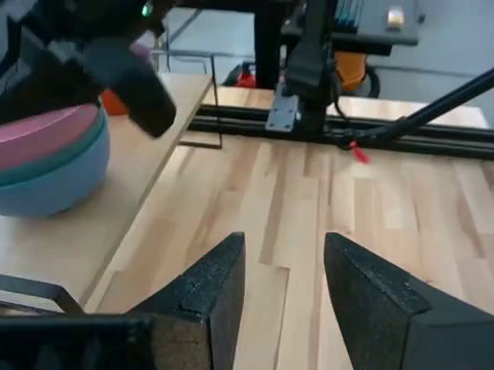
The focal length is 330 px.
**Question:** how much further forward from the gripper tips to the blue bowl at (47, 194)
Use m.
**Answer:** That'd be 0.161 m.

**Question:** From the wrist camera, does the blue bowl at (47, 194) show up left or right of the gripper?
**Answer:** Hmm, left.

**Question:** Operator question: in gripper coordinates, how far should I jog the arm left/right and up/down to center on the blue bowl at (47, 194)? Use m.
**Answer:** Shift 0.184 m left and 0.044 m down.

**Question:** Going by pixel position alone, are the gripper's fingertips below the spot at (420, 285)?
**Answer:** No.

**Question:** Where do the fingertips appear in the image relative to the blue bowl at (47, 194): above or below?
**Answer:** The fingertips appear below the blue bowl at (47, 194) in the image.

